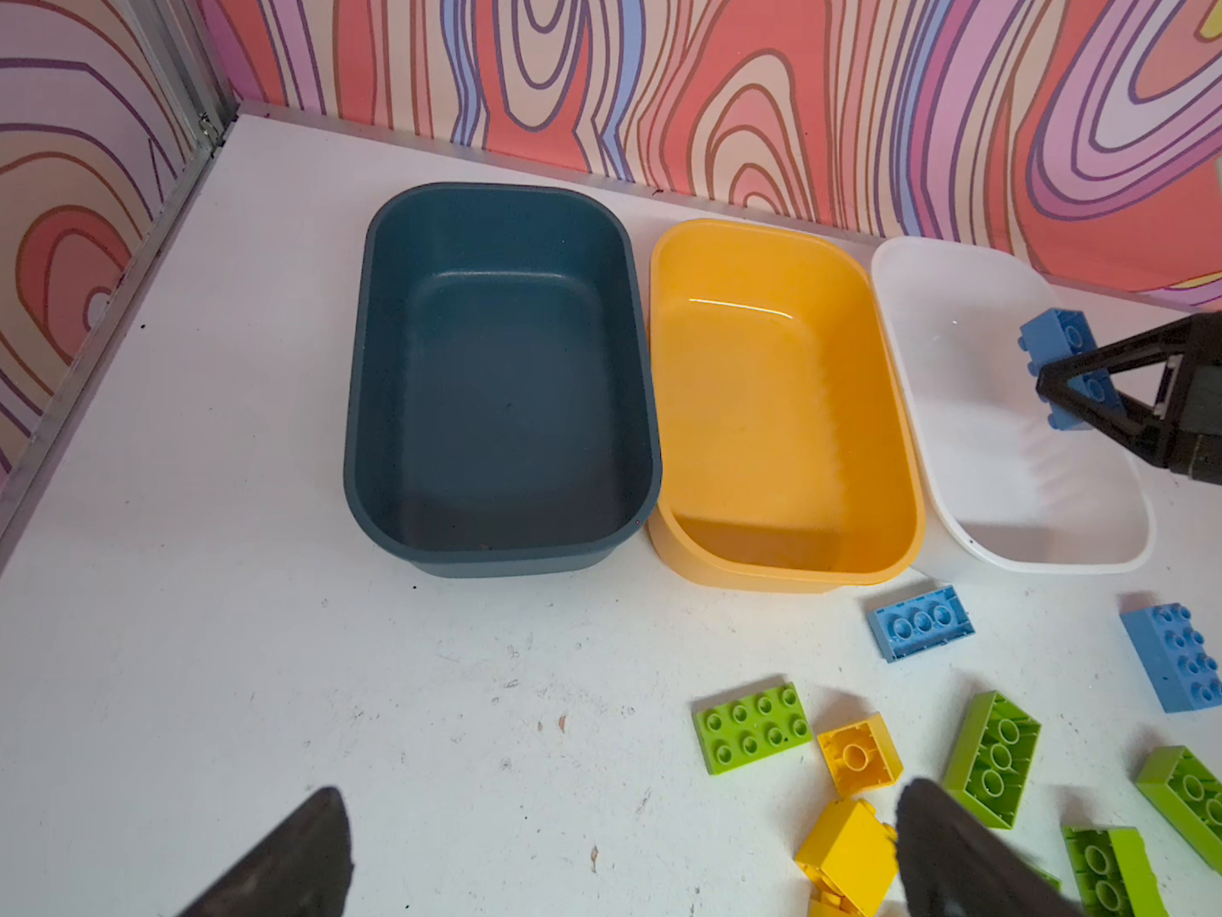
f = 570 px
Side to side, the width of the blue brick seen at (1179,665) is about 41 mm.
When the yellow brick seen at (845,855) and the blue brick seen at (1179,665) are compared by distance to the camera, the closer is the yellow brick.
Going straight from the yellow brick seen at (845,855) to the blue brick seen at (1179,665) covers 279 mm.
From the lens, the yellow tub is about 392 mm away.
